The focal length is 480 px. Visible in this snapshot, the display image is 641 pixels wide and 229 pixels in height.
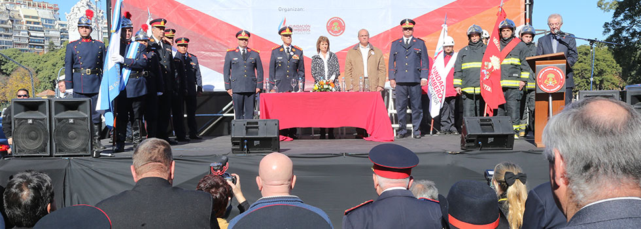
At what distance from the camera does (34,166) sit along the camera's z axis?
5.68 m

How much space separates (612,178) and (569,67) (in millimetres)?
6634

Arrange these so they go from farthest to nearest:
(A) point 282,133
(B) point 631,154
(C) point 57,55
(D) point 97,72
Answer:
(C) point 57,55 > (A) point 282,133 > (D) point 97,72 > (B) point 631,154

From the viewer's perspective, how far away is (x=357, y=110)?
7590 mm

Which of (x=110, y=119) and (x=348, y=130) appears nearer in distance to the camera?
(x=110, y=119)

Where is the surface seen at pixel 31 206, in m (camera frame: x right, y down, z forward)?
(-1.58, 0.50, 2.65)

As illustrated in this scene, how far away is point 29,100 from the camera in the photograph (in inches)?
233

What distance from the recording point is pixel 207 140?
27.9 ft

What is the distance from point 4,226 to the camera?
102 inches

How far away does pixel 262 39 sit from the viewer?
10250mm

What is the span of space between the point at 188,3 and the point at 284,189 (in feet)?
29.1

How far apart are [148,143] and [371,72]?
21.5ft

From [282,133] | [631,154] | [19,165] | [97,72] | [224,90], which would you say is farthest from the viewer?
[224,90]

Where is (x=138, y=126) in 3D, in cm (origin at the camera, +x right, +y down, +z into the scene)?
(-276, 18, 736)

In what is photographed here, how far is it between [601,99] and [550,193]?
1.00 metres

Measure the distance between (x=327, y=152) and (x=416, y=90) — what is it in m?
2.93

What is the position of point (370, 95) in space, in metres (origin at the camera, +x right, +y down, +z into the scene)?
(0.78, -0.29, 7.54)

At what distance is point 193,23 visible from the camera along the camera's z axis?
10.3 metres

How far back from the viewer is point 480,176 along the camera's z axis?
19.1ft

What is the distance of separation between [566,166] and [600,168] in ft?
0.27

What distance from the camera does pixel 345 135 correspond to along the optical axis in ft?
27.5

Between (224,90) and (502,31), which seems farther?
(224,90)

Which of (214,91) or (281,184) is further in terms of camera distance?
(214,91)
